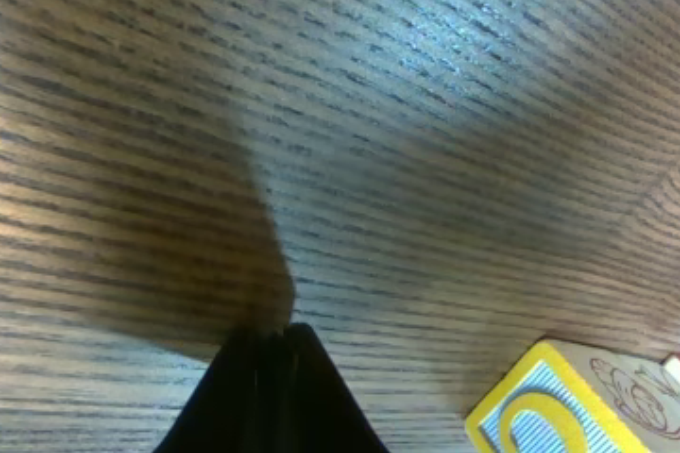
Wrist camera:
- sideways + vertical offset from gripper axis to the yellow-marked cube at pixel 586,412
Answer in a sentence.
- The gripper should go 6.0 centimeters to the right and 2.5 centimeters down.
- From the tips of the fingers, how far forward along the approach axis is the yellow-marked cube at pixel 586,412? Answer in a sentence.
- I'd say 1.0 centimeters.
